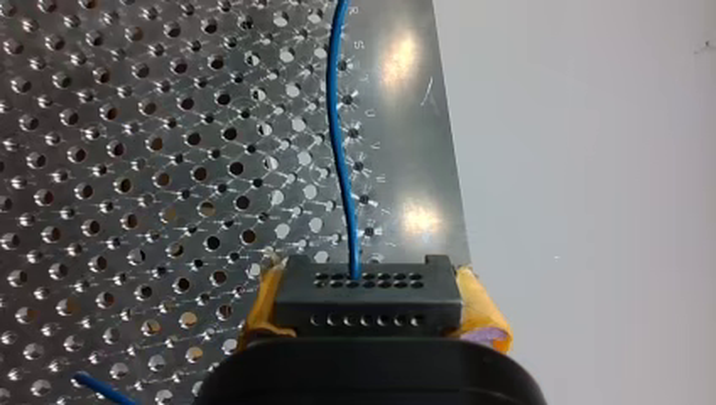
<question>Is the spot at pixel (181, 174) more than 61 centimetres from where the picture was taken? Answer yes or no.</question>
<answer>no</answer>
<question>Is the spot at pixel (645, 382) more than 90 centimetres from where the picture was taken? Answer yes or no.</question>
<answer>no</answer>
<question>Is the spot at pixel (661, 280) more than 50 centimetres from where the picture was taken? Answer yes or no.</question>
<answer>no</answer>
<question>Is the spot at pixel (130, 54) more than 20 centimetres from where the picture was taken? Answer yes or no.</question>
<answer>yes</answer>
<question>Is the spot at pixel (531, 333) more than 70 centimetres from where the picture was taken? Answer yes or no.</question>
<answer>no</answer>
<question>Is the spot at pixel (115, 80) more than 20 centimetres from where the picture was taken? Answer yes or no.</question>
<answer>yes</answer>
